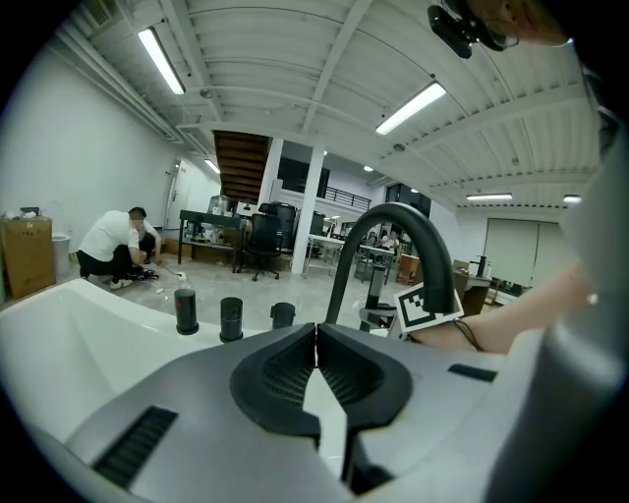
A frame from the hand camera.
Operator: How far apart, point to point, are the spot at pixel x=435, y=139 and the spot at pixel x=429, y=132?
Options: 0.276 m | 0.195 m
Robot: 0.195 m
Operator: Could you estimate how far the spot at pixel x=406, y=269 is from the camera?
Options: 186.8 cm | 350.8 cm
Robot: 350.8 cm
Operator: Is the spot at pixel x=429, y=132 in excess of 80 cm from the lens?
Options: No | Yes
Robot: Yes
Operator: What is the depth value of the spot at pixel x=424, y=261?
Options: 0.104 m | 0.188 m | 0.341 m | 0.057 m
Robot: 0.104 m
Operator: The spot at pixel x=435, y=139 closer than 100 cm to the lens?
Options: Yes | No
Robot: No
